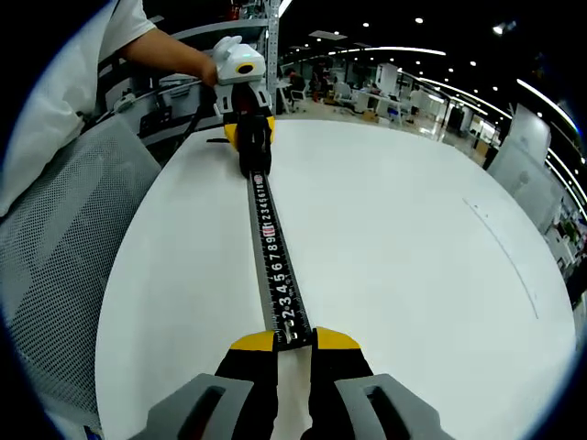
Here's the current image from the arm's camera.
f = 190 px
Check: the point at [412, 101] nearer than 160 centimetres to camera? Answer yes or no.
No.
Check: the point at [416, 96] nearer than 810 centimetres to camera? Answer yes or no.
Yes.
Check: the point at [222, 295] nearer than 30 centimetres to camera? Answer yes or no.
Yes.
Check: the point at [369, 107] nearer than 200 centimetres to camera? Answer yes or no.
No.
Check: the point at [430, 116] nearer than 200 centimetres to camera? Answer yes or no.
No.
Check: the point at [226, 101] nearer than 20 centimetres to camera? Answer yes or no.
No.
